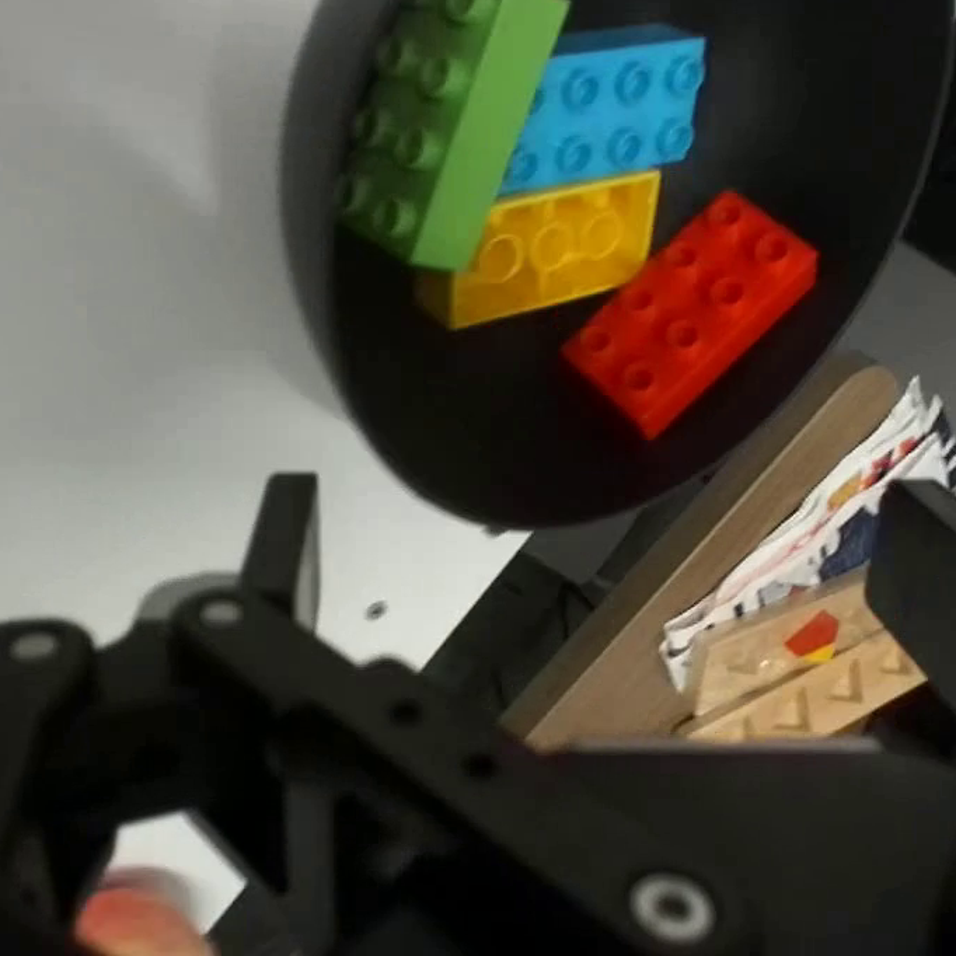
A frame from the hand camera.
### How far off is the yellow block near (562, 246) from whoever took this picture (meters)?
approximately 0.264 m

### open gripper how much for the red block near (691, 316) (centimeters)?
approximately 3.6 cm

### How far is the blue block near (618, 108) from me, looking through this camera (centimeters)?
approximately 24.9 cm

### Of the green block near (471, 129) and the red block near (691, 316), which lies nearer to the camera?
the green block

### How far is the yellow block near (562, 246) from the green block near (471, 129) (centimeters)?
approximately 5.7 cm

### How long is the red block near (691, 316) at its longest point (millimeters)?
approximately 64 mm

